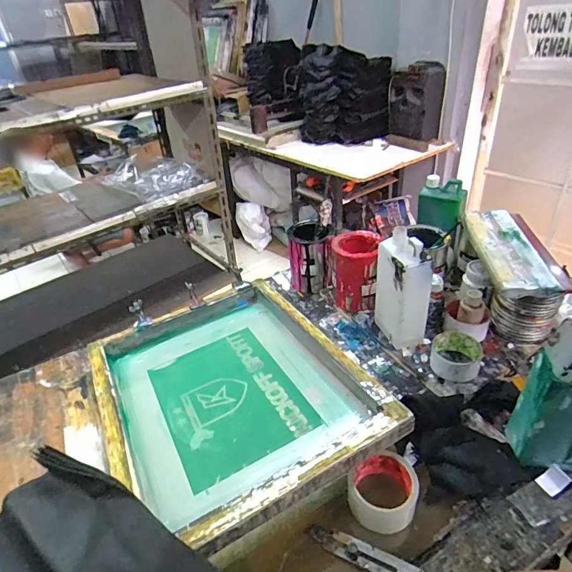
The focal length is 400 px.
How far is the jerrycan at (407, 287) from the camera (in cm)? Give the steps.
Edges: (405, 227), (398, 349)
Real size ≈ 22.7 cm
Size in the image = √((405 − 398)² + (349 − 227)²) = 122 px
Depth = focal length × real size / size in the image = 400 × 22.7 / 122 = 74.4 cm
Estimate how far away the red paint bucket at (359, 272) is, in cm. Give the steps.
Edges: (357, 230), (346, 312)
Real size ≈ 18.0 cm
Size in the image = √((357 − 346)² + (312 − 230)²) = 83 px
Depth = focal length × real size / size in the image = 400 × 18.0 / 83 = 86.7 cm
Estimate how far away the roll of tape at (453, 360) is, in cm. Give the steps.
Edges: (429, 357), (482, 357)
Real size ≈ 9.6 cm
Size in the image = 482 − 429 = 53 px
Depth = focal length × real size / size in the image = 400 × 9.6 / 53 = 72.5 cm
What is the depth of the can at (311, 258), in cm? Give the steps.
Edges: (308, 221), (313, 294)
Real size ≈ 17.5 cm
Size in the image = √((313 − 308)² + (294 − 221)²) = 73 px
Depth = focal length × real size / size in the image = 400 × 17.5 / 73 = 95.9 cm
